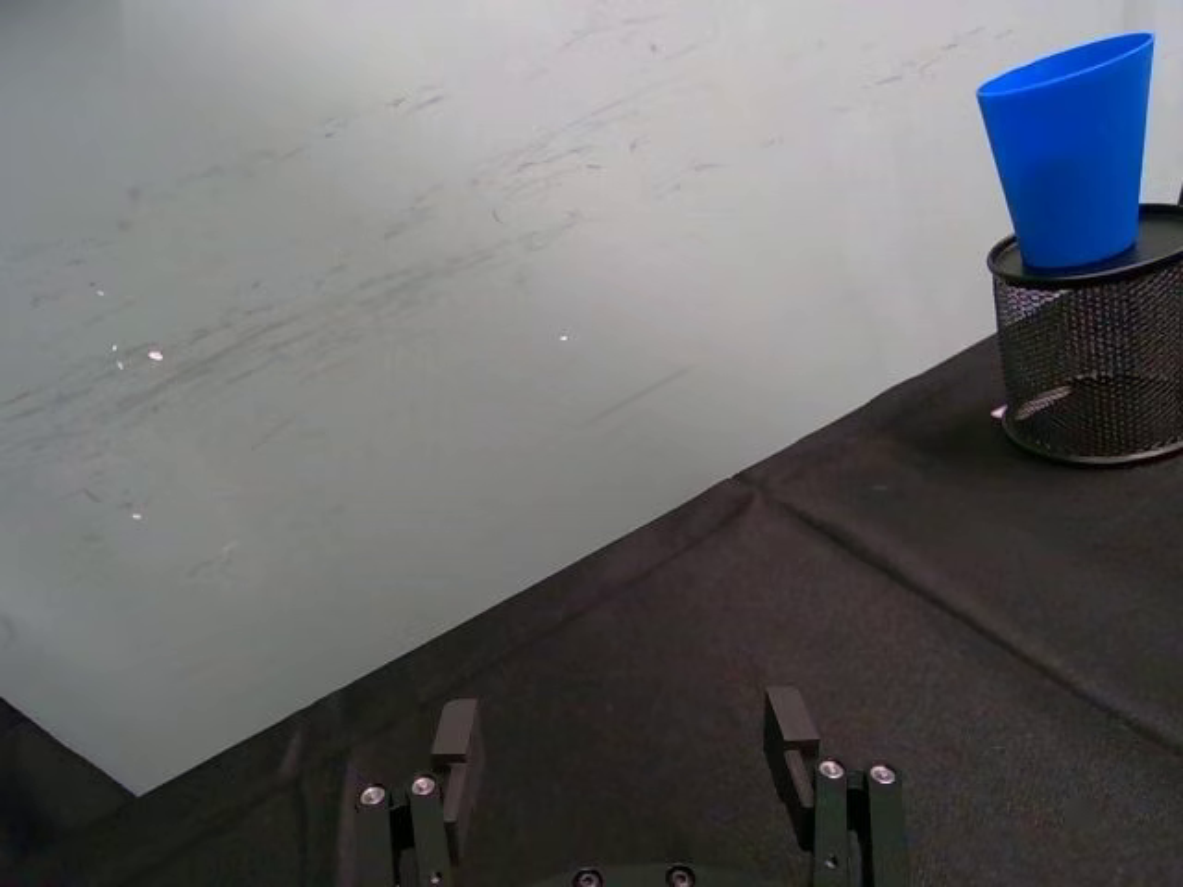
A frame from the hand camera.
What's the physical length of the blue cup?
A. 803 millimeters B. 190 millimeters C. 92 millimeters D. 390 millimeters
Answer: C
